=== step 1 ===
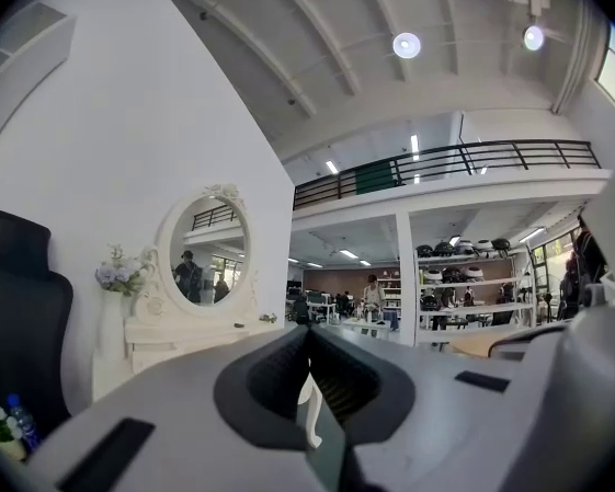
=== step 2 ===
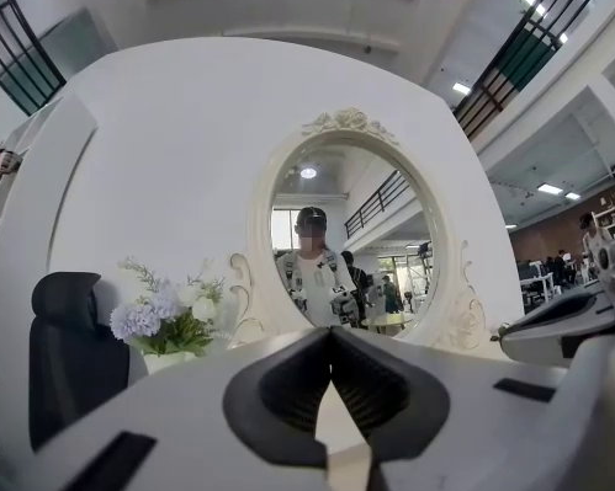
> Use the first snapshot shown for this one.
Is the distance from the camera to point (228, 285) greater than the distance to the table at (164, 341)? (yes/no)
yes
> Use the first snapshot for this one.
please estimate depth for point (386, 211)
2.64 m
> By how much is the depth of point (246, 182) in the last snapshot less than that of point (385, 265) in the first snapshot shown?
5.67 m
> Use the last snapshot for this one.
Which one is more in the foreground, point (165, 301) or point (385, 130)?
point (165, 301)
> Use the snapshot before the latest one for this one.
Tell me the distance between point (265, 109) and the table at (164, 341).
5.25 m
